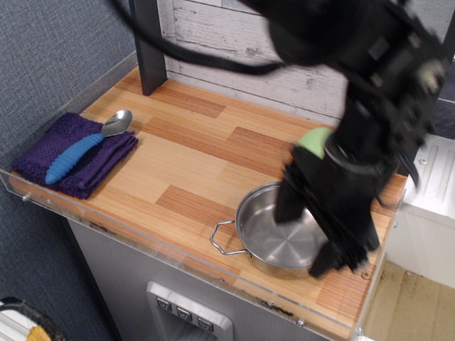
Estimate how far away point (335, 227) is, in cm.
31.1
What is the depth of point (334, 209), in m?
0.299
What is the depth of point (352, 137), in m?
0.263
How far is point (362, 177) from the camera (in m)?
0.282
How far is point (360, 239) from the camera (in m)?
0.284
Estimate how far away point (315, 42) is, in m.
0.161
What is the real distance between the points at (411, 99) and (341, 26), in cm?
8.5
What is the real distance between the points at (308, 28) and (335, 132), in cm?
12.9
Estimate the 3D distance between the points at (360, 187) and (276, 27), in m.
0.154
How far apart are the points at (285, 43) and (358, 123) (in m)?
0.106
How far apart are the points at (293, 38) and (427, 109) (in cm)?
11.3
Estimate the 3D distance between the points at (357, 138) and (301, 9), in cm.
12.9
